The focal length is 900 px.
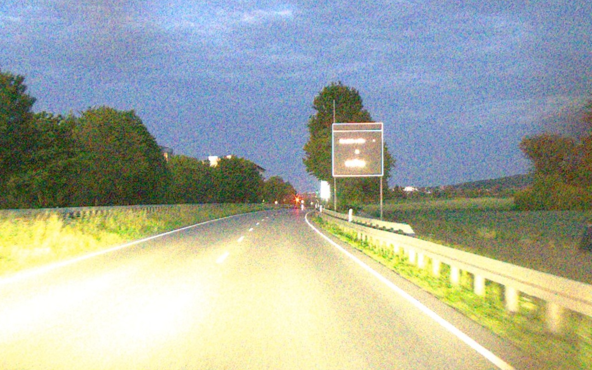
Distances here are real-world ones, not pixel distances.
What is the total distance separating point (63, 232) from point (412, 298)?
1815 centimetres

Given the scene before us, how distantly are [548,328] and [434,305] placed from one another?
2972 millimetres

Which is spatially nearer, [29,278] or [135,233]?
[29,278]

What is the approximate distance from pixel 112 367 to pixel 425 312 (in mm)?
5608

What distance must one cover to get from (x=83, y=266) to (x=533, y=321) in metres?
11.9

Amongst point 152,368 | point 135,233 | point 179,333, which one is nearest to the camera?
point 152,368

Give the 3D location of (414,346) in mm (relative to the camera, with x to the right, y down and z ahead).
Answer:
(1272, 1644, 9630)

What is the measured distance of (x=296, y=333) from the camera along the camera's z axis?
34.2 ft

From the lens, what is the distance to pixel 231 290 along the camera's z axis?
1544 centimetres

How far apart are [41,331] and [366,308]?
15.4ft

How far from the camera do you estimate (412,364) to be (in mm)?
8463

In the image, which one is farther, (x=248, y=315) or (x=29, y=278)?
(x=29, y=278)

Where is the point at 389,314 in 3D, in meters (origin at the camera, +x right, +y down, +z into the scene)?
(1.26, 1.67, 12.16)

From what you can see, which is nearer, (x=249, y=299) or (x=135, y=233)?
(x=249, y=299)

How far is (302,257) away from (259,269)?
165 inches

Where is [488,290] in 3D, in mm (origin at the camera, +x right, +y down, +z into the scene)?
(3213, 1684, 15028)

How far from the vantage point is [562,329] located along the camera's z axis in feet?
34.7

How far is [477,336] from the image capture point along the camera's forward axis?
33.9 ft

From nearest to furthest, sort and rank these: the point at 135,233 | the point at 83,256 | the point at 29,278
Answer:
1. the point at 29,278
2. the point at 83,256
3. the point at 135,233

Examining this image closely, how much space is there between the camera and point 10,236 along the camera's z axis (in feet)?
75.1

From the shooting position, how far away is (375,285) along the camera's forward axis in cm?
1634

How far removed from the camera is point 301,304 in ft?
43.6

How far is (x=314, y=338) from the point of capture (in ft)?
33.0
